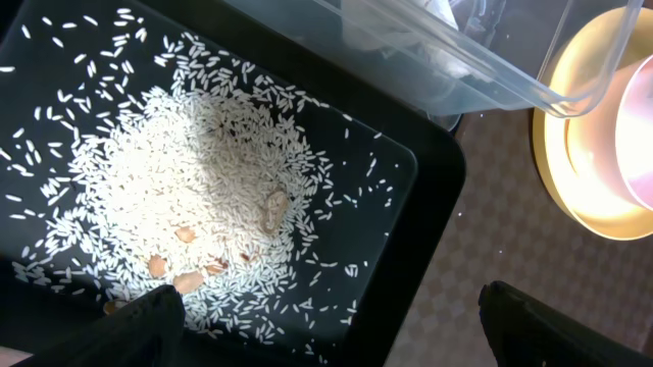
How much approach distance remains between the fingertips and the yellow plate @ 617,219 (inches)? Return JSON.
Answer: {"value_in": 7}
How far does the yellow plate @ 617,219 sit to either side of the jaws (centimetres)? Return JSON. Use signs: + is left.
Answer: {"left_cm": -25}
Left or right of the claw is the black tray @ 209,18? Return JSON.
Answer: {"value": "left"}
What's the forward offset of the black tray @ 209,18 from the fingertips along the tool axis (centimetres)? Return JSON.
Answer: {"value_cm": 13}
